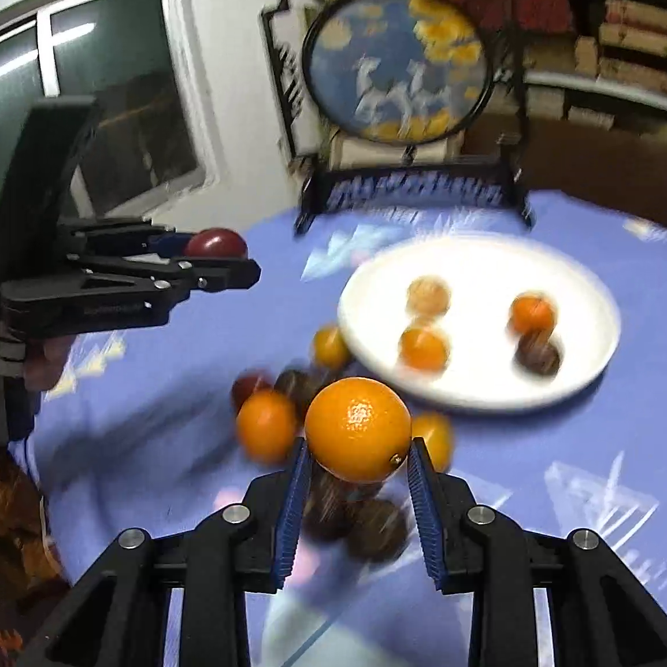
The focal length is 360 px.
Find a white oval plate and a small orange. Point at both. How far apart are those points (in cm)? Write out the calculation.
White oval plate: at (484, 270), depth ≈ 37.8 cm
Small orange: at (266, 422), depth ≈ 21.5 cm
Difference in the image plane ≈ 24.3 cm
Depth difference = 37.8 - 21.5 = 16.3 cm
Total distance = √(difference in the image plane² + depth difference²) = √(24.3² + 16.3²) = 29.3 cm
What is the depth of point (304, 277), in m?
0.439
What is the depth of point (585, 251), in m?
0.410
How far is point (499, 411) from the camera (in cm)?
22.0
